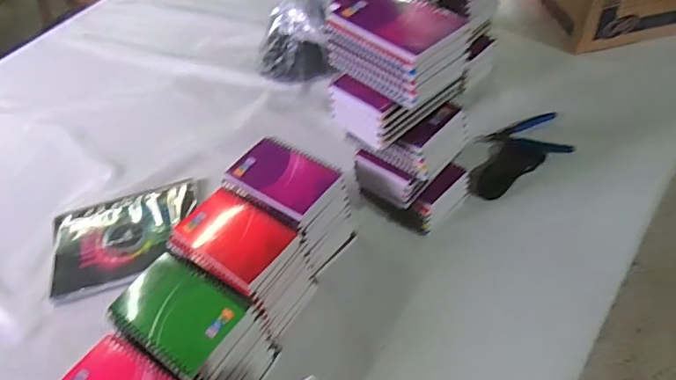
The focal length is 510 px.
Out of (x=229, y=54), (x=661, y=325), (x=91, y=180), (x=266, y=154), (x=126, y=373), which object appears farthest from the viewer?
(x=661, y=325)

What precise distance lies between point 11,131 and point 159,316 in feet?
2.104

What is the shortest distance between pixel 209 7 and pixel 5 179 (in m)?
0.556

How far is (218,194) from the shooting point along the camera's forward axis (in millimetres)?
617

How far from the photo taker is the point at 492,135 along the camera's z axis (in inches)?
30.35

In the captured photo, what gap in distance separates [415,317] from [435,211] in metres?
0.147

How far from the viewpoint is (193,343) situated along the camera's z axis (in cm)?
48.7

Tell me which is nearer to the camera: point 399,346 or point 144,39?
point 399,346

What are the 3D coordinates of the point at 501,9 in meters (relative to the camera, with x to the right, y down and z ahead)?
(0.339, -0.376, 1.054)

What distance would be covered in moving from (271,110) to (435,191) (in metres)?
0.359

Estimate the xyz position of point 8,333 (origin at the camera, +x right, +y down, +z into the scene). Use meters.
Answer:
(-0.428, 0.187, 0.659)

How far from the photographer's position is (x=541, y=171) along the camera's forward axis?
28.87 inches

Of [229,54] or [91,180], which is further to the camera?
[229,54]

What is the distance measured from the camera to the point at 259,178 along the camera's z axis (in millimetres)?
622

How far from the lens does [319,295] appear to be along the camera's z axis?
2.140 feet

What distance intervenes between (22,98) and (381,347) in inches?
33.56

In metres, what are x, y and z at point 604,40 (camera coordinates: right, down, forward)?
(0.444, -0.249, 0.846)

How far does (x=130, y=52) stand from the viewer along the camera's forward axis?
107.8 centimetres

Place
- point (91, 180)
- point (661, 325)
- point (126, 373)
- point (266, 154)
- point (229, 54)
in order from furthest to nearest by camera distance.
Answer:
1. point (661, 325)
2. point (229, 54)
3. point (91, 180)
4. point (266, 154)
5. point (126, 373)

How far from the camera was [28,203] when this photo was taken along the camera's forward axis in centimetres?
79.9

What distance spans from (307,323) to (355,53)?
33.4cm

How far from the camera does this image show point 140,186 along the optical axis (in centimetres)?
80.7

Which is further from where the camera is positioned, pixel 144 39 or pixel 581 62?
pixel 144 39
